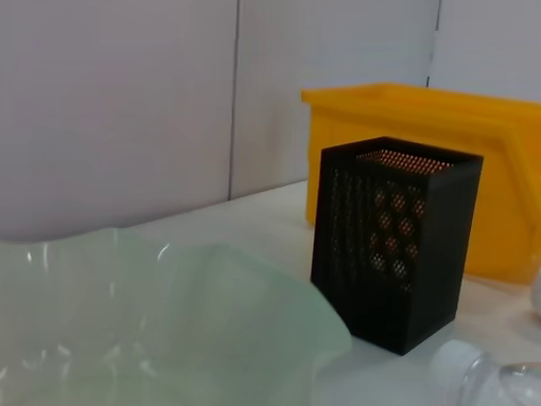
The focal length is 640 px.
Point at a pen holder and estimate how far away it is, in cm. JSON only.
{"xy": [396, 199], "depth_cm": 35.5}
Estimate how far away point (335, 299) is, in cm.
39.4
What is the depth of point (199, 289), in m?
0.357
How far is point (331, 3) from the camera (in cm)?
69.2
